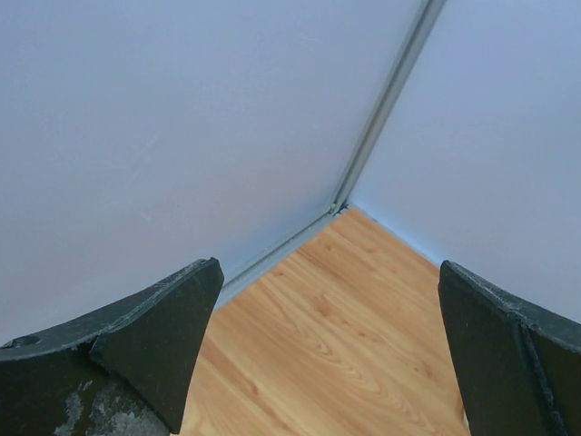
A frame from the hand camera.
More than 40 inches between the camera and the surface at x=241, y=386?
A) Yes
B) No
B
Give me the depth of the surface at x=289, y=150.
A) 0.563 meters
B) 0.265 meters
A
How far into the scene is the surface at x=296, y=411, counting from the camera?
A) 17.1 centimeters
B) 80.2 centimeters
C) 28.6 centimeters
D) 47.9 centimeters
D
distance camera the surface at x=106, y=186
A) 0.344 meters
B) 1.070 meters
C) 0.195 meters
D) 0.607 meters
A
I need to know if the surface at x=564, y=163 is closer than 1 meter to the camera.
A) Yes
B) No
A
